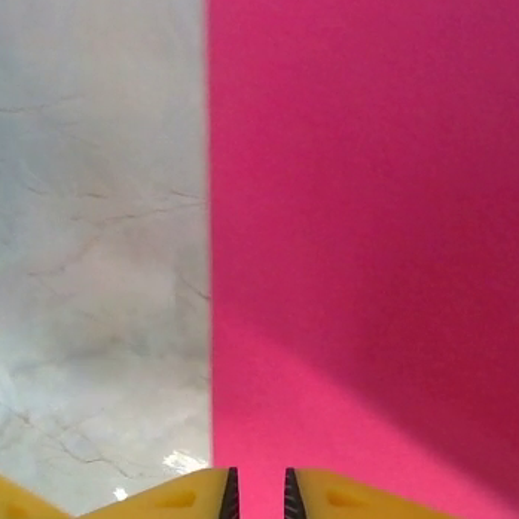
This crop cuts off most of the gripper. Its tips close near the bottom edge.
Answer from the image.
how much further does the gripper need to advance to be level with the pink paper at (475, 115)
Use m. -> The pink paper at (475, 115) is 0.032 meters ahead.
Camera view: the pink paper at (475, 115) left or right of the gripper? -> Right, no doubt.
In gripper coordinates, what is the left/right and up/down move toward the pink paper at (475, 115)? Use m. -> Shift 0.036 meters right and 0.054 meters up.
